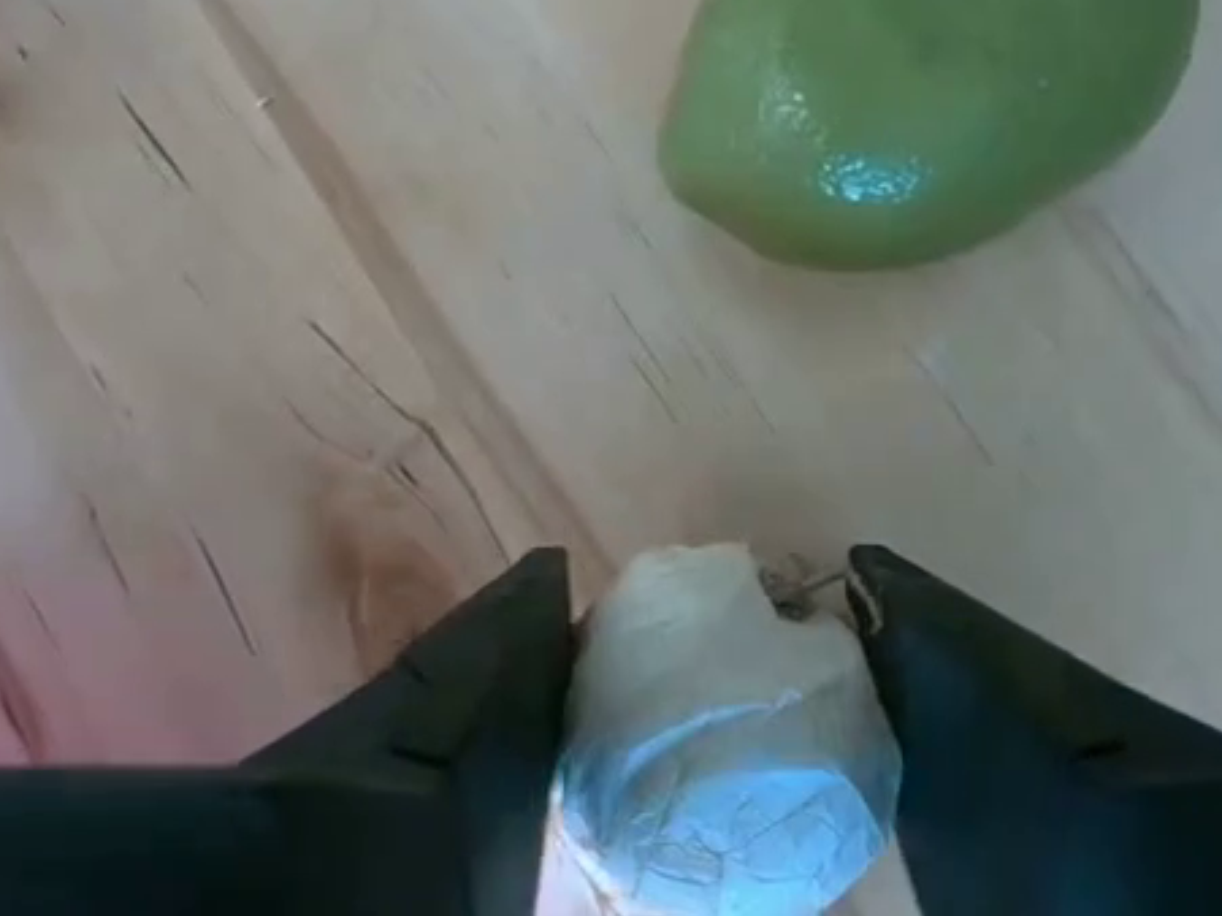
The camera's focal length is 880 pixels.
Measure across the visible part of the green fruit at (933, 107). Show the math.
Physical span ≈ 5.3 cm
Opposite edges: (667, 107), (1163, 107)
Apparent span = 1163 − 667 = 496 px
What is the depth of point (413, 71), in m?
0.13
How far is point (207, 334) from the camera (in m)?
0.13
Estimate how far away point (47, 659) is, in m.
0.13
